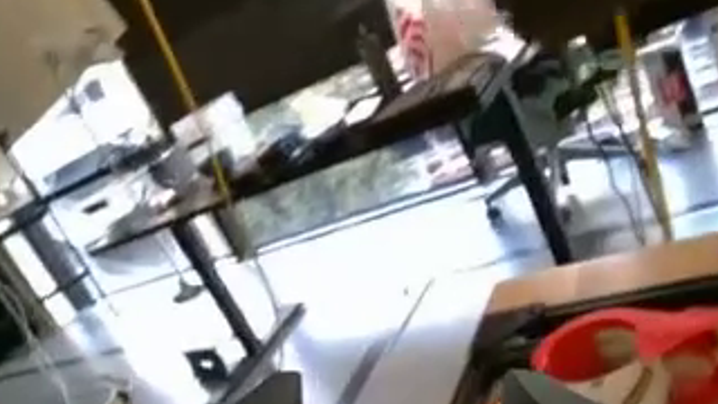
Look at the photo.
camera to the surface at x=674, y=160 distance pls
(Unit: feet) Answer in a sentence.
Its depth is about 9.8 feet.

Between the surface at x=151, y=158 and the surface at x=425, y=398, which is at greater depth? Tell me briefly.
Looks like the surface at x=151, y=158.

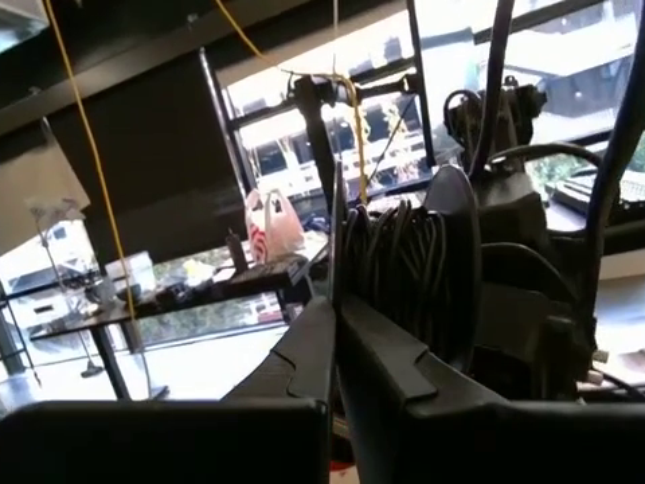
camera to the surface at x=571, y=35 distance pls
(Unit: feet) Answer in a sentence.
Its depth is about 9.8 feet.

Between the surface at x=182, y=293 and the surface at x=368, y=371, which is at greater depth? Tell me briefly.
Looks like the surface at x=182, y=293.

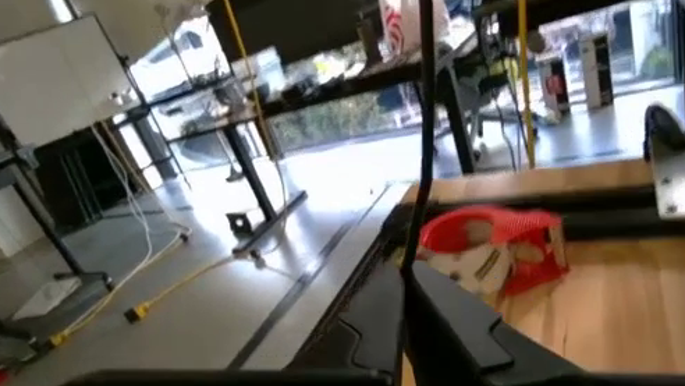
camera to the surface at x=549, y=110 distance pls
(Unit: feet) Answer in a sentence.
Its depth is about 9.6 feet.

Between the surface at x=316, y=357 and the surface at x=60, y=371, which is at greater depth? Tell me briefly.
Looks like the surface at x=60, y=371.

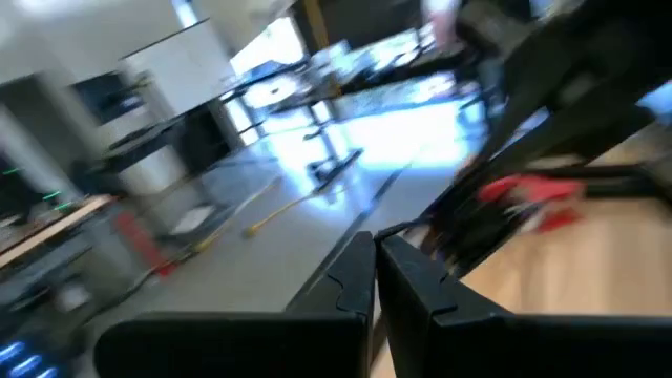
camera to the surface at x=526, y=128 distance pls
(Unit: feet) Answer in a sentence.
Its depth is about 0.6 feet.

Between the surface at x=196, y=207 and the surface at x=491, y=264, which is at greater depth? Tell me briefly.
Looks like the surface at x=196, y=207.

